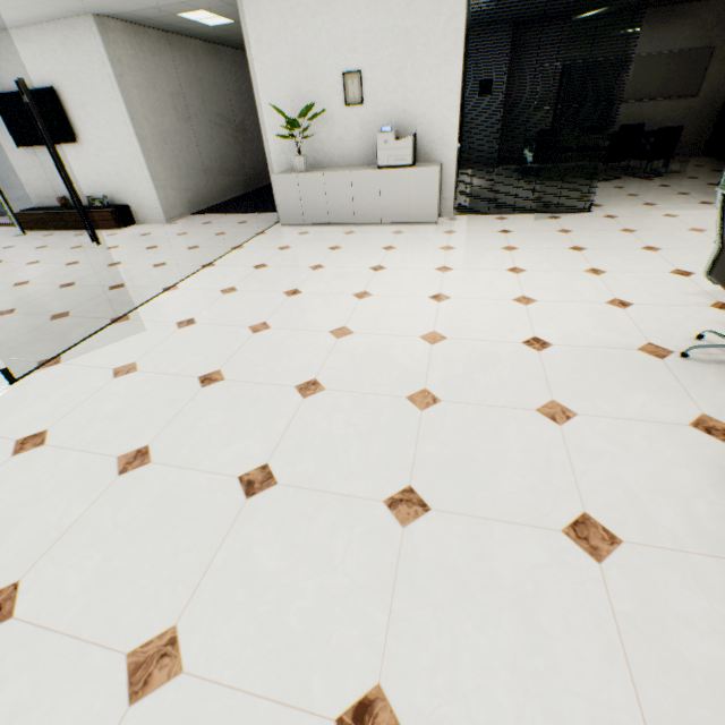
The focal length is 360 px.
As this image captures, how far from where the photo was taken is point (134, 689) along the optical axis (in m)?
1.17

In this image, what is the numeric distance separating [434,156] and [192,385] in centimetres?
500

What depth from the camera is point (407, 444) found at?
1.94 m

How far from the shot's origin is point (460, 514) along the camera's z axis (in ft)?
5.21

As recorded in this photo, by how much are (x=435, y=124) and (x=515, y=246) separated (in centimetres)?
234

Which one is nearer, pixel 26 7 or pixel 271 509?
pixel 271 509

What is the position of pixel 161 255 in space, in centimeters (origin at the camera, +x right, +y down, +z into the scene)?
(-293, -156, 527)

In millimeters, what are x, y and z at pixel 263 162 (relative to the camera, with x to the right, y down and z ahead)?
(-2811, -5671, 10281)

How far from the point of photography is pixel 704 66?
8398mm

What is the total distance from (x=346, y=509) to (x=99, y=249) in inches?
250

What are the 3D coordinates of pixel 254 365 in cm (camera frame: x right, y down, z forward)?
(-80, 2, 269)

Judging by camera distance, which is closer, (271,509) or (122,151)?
(271,509)

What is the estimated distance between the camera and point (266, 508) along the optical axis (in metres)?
1.68

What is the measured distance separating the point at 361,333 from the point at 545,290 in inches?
71.8

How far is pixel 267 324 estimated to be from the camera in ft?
10.6

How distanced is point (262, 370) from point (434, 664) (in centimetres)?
196

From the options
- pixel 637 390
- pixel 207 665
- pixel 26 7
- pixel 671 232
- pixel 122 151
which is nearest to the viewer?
pixel 207 665

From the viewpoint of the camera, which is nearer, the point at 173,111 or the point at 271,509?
the point at 271,509

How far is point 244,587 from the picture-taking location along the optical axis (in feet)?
4.59

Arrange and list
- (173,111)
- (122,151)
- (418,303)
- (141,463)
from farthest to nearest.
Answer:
(173,111) > (122,151) > (418,303) > (141,463)

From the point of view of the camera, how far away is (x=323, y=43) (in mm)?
5066

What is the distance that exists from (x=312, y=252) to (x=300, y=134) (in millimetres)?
2337

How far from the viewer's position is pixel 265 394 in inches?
94.0
